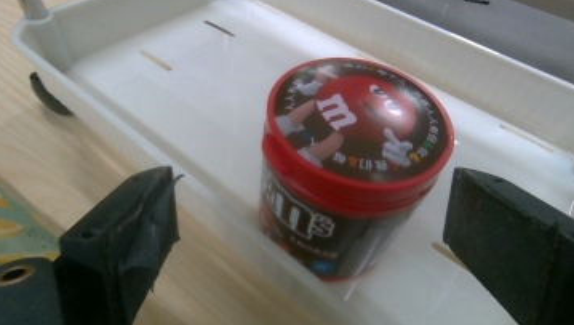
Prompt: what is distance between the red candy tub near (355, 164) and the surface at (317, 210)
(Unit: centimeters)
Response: Around 2.1 cm

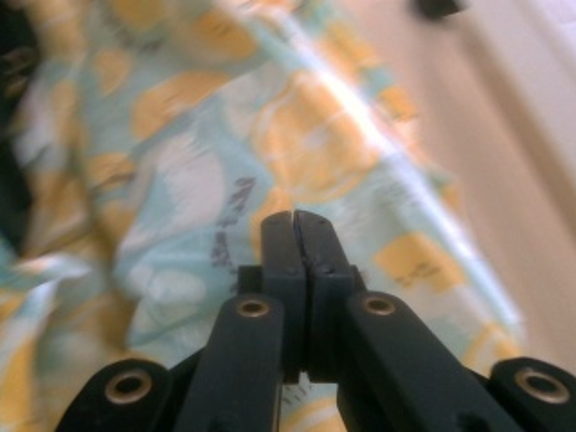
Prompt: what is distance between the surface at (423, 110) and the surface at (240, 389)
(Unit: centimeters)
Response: Around 25.5 cm

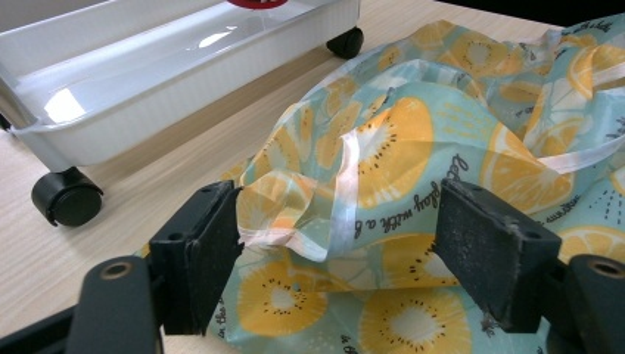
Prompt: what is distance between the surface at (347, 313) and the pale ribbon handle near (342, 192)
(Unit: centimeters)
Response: Around 7.5 cm

